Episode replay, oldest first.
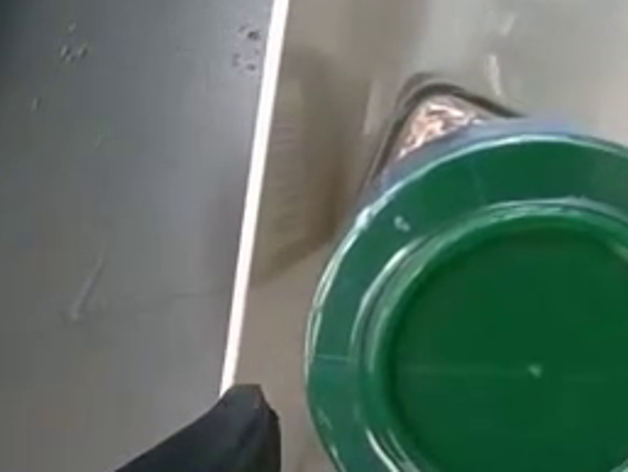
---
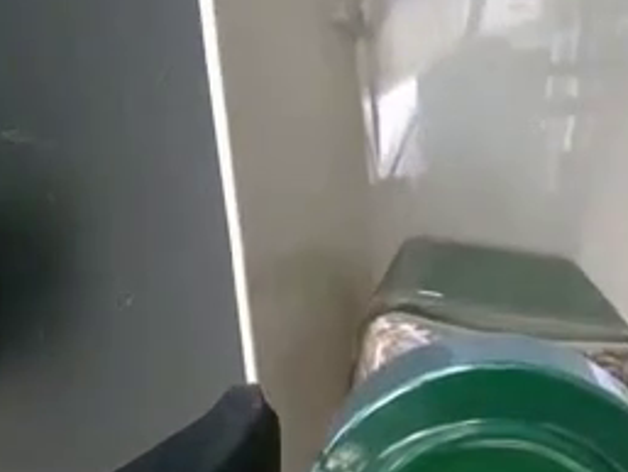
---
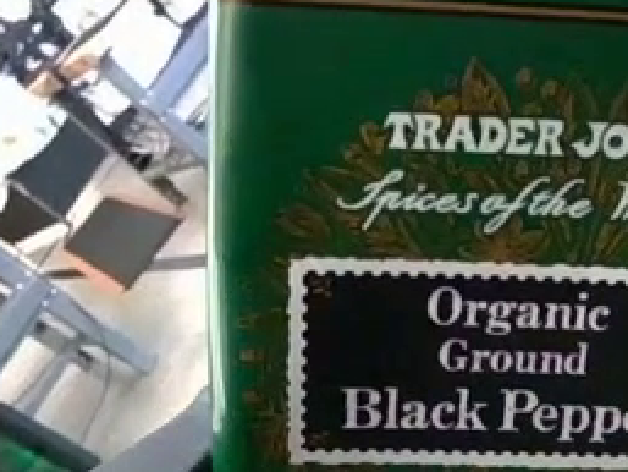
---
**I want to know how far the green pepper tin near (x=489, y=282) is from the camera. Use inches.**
Around 2.7 inches.

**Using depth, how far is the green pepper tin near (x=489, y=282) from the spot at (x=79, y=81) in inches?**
Around 138.5 inches.

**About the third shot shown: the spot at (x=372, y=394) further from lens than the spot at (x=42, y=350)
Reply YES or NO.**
NO.

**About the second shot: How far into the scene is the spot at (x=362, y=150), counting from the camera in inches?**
Around 7.5 inches.

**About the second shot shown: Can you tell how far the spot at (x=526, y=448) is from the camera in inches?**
Around 3.3 inches.

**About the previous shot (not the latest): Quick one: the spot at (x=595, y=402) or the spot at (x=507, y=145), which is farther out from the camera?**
The spot at (x=507, y=145).

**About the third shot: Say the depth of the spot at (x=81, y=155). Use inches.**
Around 134.7 inches.

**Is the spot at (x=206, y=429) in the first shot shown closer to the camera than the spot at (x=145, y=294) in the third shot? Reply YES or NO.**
YES.

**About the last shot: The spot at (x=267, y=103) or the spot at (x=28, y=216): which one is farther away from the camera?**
The spot at (x=28, y=216).

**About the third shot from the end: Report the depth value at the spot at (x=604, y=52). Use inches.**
Around 6.9 inches.

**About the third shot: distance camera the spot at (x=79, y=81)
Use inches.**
Around 133.6 inches.

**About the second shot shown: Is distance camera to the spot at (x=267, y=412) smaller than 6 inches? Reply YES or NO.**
YES.

